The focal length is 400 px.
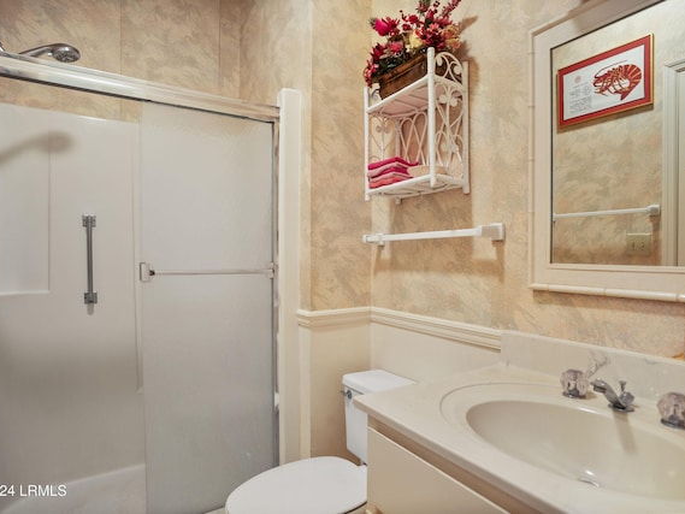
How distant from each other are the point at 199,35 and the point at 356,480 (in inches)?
96.7

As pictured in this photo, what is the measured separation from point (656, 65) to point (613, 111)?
12cm

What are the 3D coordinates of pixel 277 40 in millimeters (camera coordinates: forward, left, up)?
(1889, 305, 1025)

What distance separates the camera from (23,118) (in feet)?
5.74

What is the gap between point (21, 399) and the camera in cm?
175

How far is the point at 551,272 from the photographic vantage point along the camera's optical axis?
3.44 feet

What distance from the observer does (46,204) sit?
1.81 m

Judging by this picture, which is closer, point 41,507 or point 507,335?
point 507,335

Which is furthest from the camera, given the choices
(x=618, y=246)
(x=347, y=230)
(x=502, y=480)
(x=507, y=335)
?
(x=347, y=230)

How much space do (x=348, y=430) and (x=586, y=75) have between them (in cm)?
138

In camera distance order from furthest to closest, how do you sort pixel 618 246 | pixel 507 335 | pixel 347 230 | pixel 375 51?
pixel 347 230 > pixel 375 51 > pixel 507 335 > pixel 618 246

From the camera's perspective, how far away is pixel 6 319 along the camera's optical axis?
178cm

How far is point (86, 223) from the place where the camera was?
1.95 meters

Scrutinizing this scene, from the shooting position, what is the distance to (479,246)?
4.12 feet

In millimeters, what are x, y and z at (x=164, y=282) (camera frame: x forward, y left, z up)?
(1553, 684, -98)

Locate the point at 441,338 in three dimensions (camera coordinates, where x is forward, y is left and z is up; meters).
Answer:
(1.38, -0.35, -0.29)

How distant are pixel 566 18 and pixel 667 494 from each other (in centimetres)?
109

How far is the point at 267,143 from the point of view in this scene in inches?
67.3

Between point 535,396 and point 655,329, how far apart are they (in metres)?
0.30

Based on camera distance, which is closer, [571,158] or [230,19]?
[571,158]

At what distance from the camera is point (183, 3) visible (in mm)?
2292

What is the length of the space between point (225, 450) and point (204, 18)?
2340mm
